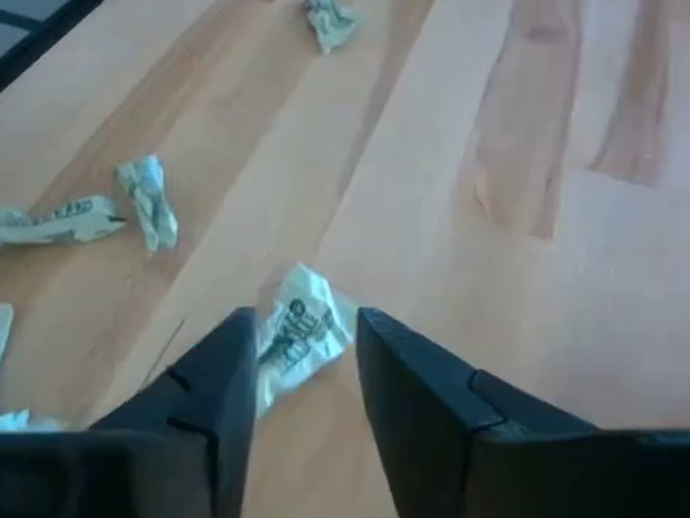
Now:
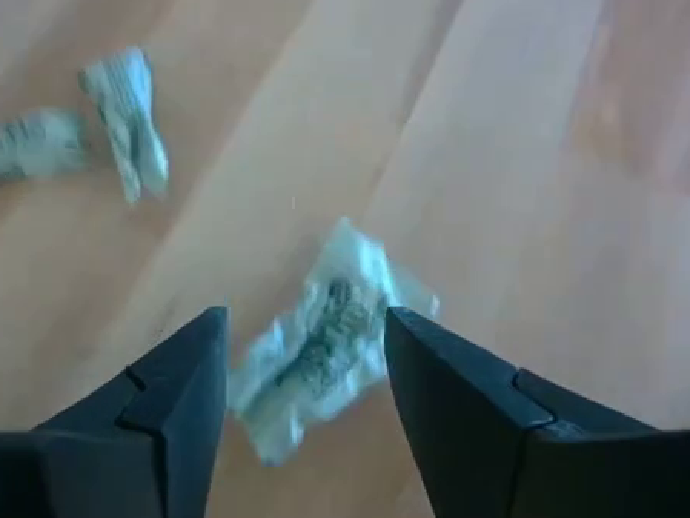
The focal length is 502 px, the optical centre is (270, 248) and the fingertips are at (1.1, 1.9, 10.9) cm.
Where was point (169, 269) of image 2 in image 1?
[179, 298]
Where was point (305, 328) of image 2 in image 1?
[274, 331]
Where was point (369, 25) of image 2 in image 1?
[315, 133]
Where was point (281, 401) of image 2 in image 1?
[260, 377]
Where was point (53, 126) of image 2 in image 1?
[97, 205]
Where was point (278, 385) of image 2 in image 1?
[259, 367]
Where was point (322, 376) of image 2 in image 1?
[286, 361]
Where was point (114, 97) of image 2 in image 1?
[141, 183]
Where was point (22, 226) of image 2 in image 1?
[73, 273]
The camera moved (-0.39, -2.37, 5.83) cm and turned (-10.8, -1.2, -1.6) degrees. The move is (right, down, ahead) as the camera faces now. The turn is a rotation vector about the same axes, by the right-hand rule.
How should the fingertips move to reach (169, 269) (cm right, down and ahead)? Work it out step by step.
Same point in image 1: (179, 298)
Lens distortion: small
Without the rotation = (179, 298) rotated by (10.8, 1.2, 1.6) degrees = (190, 201)
Shift in y = 201 - 269 = -68 px
Pixels from centre = 201 - 248 = -47 px
Depth = (focal length * move down - pixels from centre * move ahead) / shift = (502 * (-2.37) - (-47) * 5.83) / (-68) = (-1189.74 - (-274.01)) / (-68) = -915.73 / (-68) = 13.5 cm
Right of the camera = (x - centre x) * depth / focal length = (169 - 270) * 13.5 / 502 = -2.7 cm
Down from the camera = (y - centre y) * depth / focal length = (269 - 248) * 13.5 / 502 = 0.6 cm
Offset = (right, down, depth) - fingertips = (-2.7, 0.6, 13.5) - (1.1, 1.9, 10.9) = (-3.8, -1.3, 2.6) cm
Between the fingers? no
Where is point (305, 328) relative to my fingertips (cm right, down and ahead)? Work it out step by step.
Same point in image 1: (274, 331)
Lens distortion: small
Without the rotation = (274, 331) rotated by (10.8, 1.2, 1.6) degrees = (283, 236)
Shift in y = 236 - 328 = -92 px
Pixels from centre = 236 - 248 = -12 px
Depth = (focal length * move down - pixels from centre * move ahead) / shift = (502 * (-2.37) - (-12) * 5.83) / (-92) = (-1189.74 - (-69.96)) / (-92) = -1119.78 / (-92) = 12.2 cm
Right of the camera = (x - centre x) * depth / focal length = (305 - 270) * 12.2 / 502 = 0.9 cm
Down from the camera = (y - centre y) * depth / focal length = (328 - 248) * 12.2 / 502 = 1.9 cm
Offset = (right, down, depth) - fingertips = (0.9, 1.9, 12.2) - (1.1, 1.9, 10.9) = (-0.2, 0.0, 1.3) cm
Between the fingers? maybe
